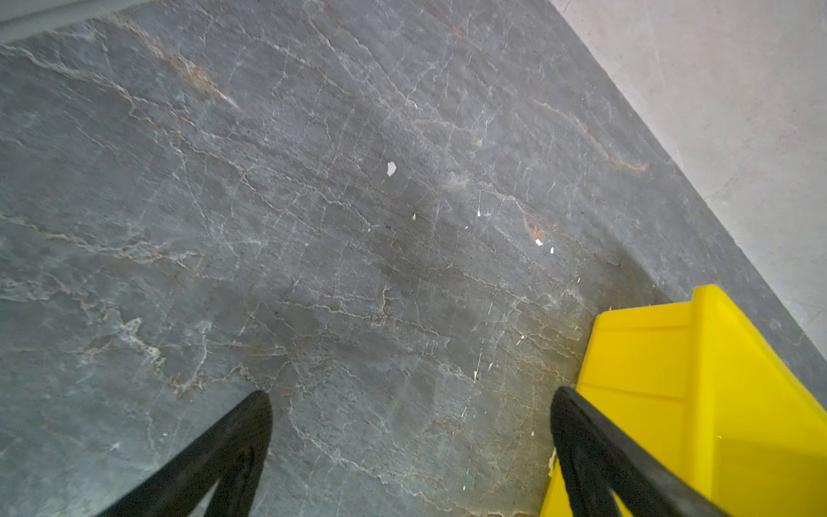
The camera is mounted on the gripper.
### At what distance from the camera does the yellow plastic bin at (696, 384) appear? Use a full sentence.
The distance between the camera and the yellow plastic bin at (696, 384) comes out to 15 cm.

